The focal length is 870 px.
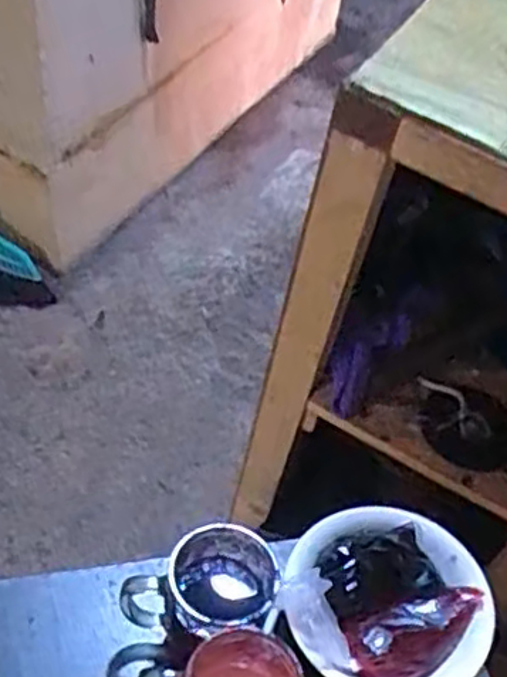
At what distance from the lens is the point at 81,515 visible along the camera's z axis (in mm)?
1405

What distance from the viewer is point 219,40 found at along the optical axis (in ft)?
6.149

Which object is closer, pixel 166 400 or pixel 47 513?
pixel 47 513

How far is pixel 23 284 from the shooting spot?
166.2cm

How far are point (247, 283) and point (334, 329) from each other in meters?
0.992

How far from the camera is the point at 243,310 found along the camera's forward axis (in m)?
1.747

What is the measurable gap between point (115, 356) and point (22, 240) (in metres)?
0.293

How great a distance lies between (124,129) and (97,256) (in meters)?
0.264

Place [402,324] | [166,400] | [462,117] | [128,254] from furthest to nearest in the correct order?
[128,254] > [166,400] > [402,324] > [462,117]

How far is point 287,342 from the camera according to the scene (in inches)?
32.67

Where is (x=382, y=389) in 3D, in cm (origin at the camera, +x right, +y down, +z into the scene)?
(12.8, 5.4, 87.9)

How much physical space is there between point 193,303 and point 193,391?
0.235 m

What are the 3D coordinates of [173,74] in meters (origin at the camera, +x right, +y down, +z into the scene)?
(-0.167, -0.527, 1.856)

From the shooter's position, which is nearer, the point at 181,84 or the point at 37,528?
the point at 37,528

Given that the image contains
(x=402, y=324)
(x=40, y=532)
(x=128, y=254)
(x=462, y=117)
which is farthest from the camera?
(x=128, y=254)

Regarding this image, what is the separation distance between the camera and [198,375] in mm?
1616

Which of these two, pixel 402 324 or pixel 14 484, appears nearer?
pixel 402 324

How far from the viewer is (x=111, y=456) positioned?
58.33 inches

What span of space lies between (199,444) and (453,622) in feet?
2.848

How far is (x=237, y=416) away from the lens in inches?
59.05

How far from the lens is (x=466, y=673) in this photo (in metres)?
0.621

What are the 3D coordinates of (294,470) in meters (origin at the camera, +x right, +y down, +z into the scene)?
(0.051, 0.168, 1.080)

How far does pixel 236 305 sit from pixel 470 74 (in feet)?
3.715
